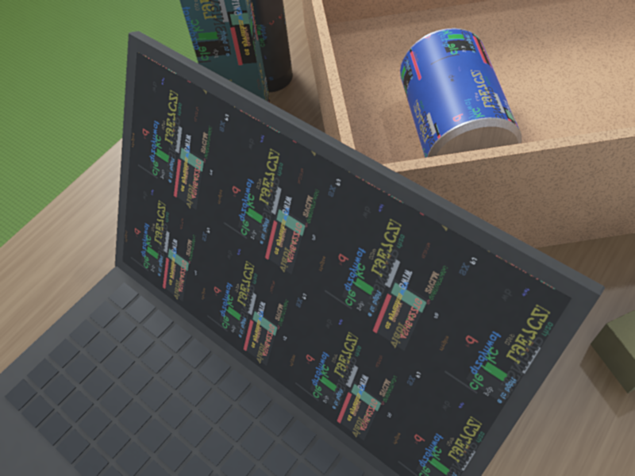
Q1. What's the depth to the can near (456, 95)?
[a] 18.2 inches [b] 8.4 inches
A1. a

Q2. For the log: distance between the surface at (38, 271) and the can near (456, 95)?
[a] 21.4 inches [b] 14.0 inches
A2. b

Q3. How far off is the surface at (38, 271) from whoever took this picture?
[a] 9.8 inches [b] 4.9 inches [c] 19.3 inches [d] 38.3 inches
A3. c

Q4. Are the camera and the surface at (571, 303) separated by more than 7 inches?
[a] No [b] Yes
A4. b

